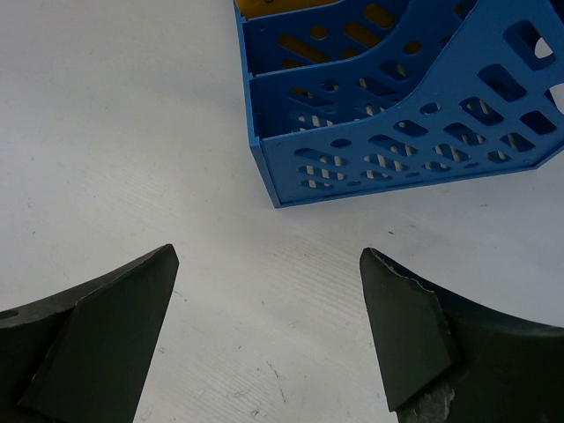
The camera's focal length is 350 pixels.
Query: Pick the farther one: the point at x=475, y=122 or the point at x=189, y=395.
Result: The point at x=189, y=395
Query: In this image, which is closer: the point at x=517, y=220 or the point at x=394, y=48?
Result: The point at x=394, y=48
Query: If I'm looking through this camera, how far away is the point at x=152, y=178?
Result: 364 millimetres
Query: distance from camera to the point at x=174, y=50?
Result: 415 millimetres
